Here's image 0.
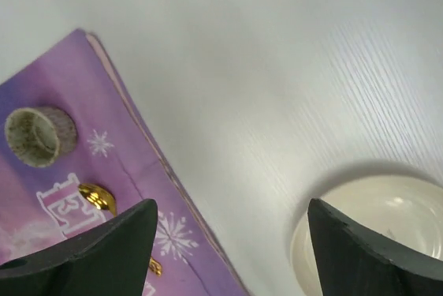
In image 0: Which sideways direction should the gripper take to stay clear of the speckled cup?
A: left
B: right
B: right
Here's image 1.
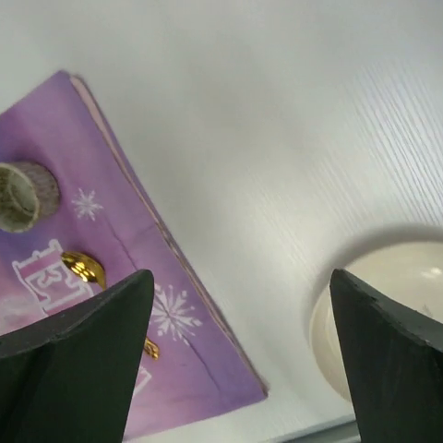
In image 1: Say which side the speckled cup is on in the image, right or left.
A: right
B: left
B: left
